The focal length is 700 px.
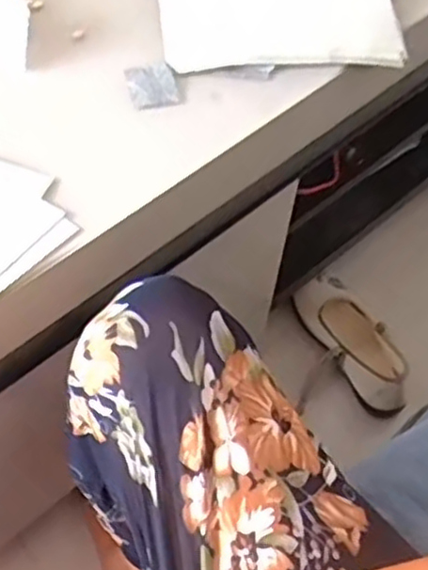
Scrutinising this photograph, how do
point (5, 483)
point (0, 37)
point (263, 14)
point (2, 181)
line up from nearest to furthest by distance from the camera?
point (2, 181) < point (0, 37) < point (5, 483) < point (263, 14)

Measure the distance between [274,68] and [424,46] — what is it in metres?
0.266

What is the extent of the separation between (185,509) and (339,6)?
0.522 metres

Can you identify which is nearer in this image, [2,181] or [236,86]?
[2,181]

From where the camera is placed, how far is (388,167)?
108.0cm

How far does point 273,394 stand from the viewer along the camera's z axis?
407mm

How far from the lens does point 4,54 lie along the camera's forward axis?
58.5 cm

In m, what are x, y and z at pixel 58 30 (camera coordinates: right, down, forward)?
(-0.133, -0.213, 0.626)

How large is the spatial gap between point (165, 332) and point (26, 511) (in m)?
0.457

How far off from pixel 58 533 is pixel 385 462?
16.46 inches

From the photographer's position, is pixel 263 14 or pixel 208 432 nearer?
pixel 208 432

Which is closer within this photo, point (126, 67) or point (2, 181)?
point (2, 181)

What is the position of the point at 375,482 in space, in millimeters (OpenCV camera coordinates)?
(114, 140, 493)

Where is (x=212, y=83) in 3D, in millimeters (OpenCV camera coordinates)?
(-3, -157, 591)

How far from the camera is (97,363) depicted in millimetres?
414

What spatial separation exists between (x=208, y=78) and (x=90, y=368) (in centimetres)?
28.1

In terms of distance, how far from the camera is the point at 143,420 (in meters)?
0.395

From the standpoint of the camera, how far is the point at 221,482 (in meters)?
0.374

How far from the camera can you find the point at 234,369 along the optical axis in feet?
1.325

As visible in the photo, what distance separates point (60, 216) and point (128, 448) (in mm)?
176

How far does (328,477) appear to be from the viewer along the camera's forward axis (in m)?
0.395

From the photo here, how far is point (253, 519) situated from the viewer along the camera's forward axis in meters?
0.366

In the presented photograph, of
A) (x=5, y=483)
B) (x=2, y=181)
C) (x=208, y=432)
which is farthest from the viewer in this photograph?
(x=5, y=483)
